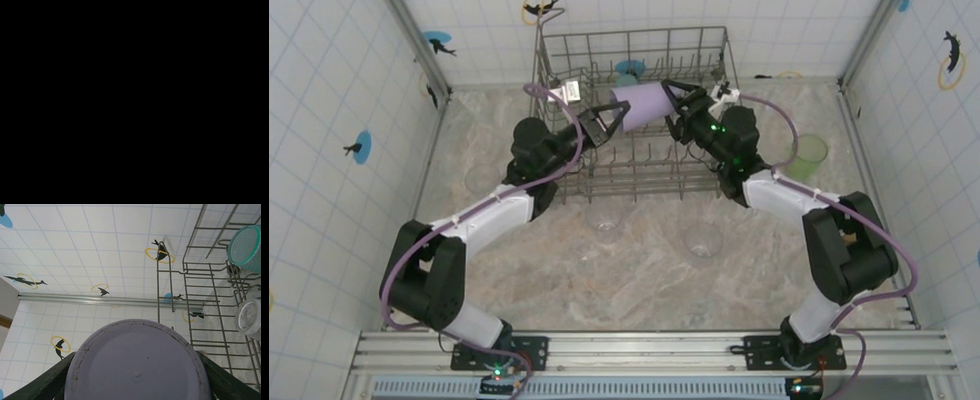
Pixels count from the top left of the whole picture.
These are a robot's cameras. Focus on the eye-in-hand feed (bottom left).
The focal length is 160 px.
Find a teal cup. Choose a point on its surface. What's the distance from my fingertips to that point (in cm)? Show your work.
Where the fingertips would meet: pixel (135, 360), depth ≈ 9.5 cm
Teal cup: pixel (246, 245), depth ≈ 22.0 cm
Ahead = object depth - fingertip depth = 22.0 - 9.5 = 12.5 cm
Right of the fingertips ≈ 15.8 cm
Down from the fingertips ≈ -11.5 cm
Total distance = √(ahead² + right² + down²) = √(12.5² + 15.8² + (-11.5)²) = 23.2 cm
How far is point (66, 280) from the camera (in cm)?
69.7
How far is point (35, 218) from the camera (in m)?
0.42
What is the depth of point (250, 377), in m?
0.40
